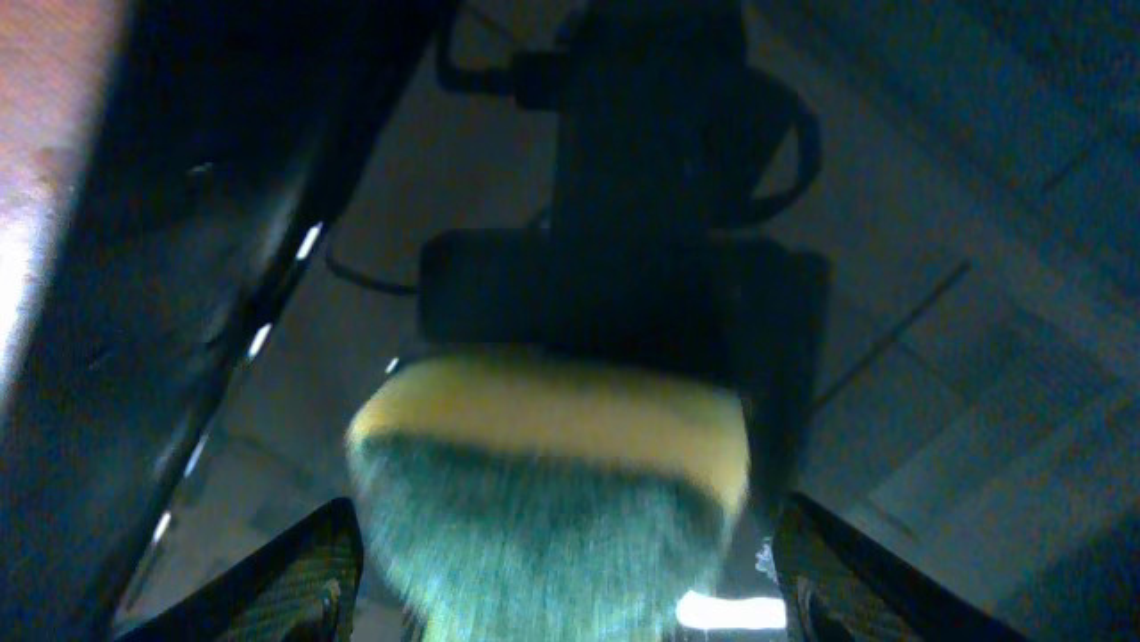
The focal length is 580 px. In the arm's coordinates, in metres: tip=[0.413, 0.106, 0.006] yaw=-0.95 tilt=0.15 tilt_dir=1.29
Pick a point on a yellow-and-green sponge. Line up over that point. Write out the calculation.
Yellow-and-green sponge: pixel (554, 468)
Where the gripper would land: (572, 485)
Offset right in the picture ≈ -0.001 m
Offset up in the picture ≈ 0.018 m
Picture right, in the arm's axes = (cos(yaw), sin(yaw)) = (cos(-0.95), sin(-0.95)) = (0.582, -0.813)
Picture up, in the arm's axes = (-sin(yaw), cos(yaw)) = (0.813, 0.582)
Move = offset right × picture right + offset up × picture up = -0.001 × (0.582, -0.813) + 0.018 × (0.813, 0.582) = (0.014, 0.011) m
Goal = tip + move = (0.413, 0.106) + (0.014, 0.011) = (0.427, 0.117) m
Length of the move = √(0.014² + 0.011²) = 0.018 m
Lined up already (within 0.02 m)? 0.018 < 0.02, so yes
